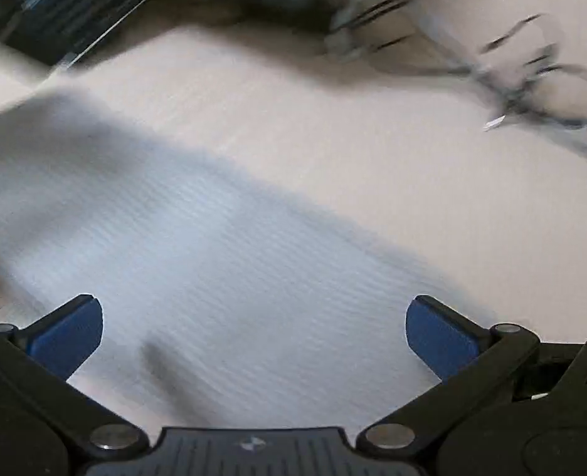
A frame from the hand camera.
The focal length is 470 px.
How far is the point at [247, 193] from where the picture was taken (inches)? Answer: 12.0 in.
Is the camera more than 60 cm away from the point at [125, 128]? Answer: No.
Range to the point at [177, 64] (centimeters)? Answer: 41.3 cm.
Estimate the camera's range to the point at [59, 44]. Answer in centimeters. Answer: 35.9 cm.
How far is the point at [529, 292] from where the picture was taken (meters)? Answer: 0.322 m.
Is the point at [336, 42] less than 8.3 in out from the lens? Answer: No.
